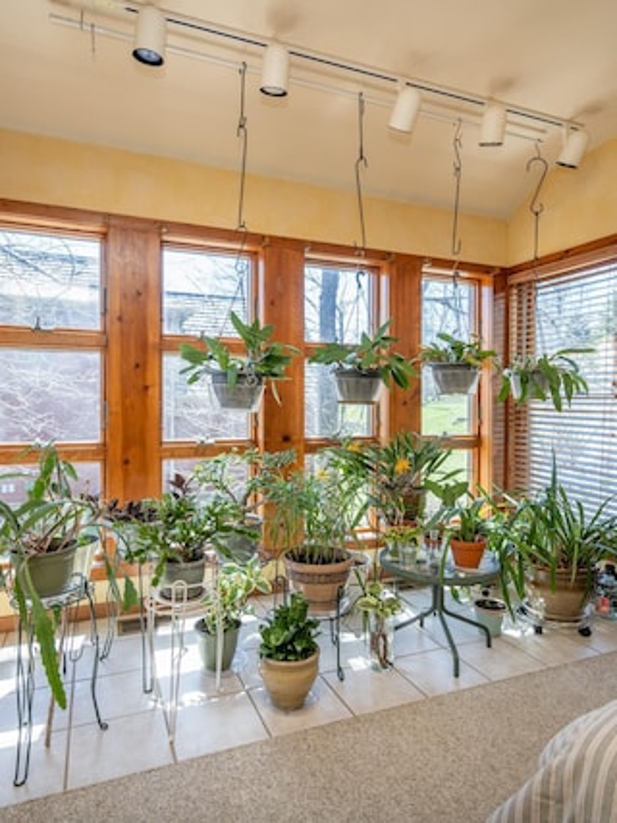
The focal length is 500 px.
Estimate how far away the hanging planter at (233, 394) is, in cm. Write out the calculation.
Opposite edges: (210, 387), (265, 387)
Physical size ≈ 21.0 cm
Apparent size = 265 - 210 = 55 px
Depth = focal length × physical size / apparent size = 500 × 21.0 / 55 = 190.9 cm
